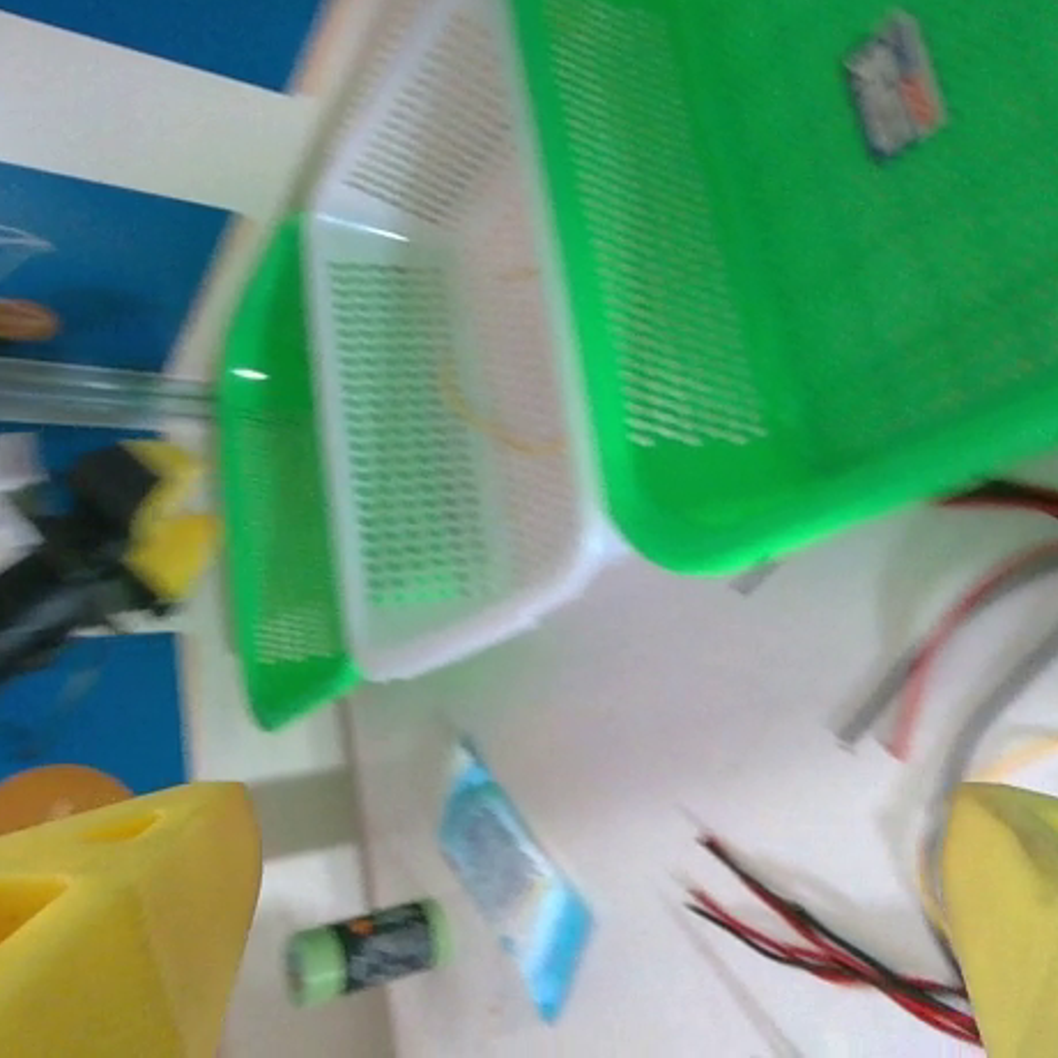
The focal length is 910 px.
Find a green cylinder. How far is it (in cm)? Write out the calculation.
Location: (369, 951)
Edges: (287, 973), (445, 931)
Size in pixels = sqrt((445 - 287)**2 + (973 - 931)**2) = 163 px
True size ~ 11.3 cm
Distance from the camera = focal length * true size / size in pixels = 910 * 11.3 / 163 = 63.1 cm
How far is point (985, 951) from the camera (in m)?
0.08
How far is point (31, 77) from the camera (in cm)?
55.6
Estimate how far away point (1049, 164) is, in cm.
32.0
